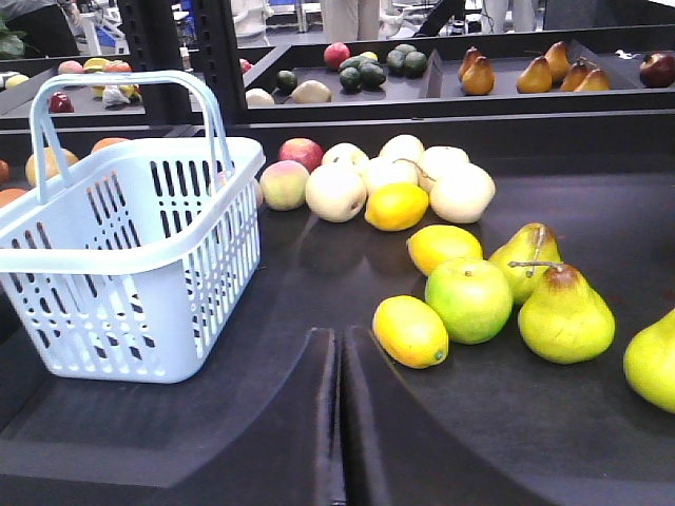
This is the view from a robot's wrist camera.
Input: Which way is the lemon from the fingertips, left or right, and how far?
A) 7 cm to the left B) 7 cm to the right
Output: B
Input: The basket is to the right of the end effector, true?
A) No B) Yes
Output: A
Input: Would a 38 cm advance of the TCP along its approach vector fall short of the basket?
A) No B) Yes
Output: A
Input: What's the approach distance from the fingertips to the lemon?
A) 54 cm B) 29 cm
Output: B
